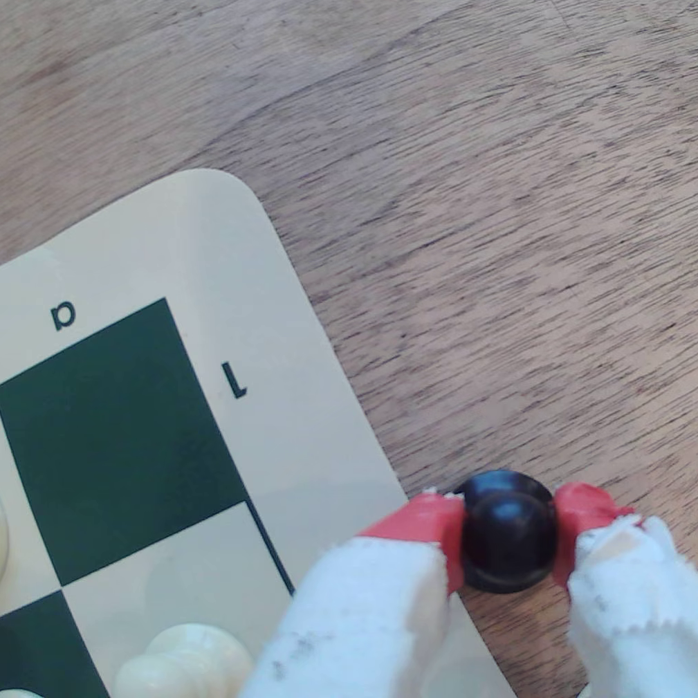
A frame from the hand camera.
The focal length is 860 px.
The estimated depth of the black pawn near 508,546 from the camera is 11.1 centimetres.
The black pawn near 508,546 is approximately 1.3 centimetres in width.
